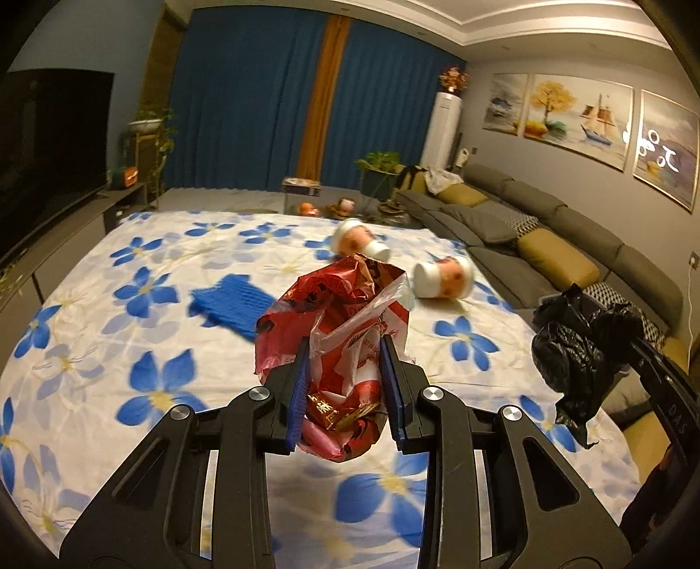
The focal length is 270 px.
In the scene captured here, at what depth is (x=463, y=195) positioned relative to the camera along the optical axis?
225.2cm

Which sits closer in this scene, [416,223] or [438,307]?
[438,307]

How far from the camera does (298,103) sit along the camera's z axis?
252.0 centimetres

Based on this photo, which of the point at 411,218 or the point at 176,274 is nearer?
the point at 176,274

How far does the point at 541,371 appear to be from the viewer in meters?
0.14

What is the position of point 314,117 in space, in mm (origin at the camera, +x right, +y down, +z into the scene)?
(-375, -1856, 2661)

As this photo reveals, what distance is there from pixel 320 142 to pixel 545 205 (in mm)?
2460

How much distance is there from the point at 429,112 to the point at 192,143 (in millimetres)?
2949

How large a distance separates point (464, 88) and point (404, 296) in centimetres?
392.0

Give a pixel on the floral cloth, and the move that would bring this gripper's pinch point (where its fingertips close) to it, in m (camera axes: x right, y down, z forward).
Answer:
(131, 307), offset (-0.260, 0.000, 0.113)

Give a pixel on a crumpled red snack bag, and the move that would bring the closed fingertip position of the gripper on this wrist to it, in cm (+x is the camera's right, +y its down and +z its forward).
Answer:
[341,302], offset (-0.2, -2.5, -1.7)

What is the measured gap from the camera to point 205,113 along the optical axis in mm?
2274

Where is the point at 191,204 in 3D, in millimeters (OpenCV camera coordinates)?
(-1533, -733, 2236)

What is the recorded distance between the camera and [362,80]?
2.51 metres

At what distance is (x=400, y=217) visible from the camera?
985mm

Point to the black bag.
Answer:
[578, 350]

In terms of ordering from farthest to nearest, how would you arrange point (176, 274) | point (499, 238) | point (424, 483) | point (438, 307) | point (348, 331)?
point (499, 238) > point (438, 307) > point (176, 274) > point (424, 483) > point (348, 331)

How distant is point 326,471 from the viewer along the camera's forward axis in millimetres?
159

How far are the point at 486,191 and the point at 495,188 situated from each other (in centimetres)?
14.2

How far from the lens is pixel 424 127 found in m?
2.97
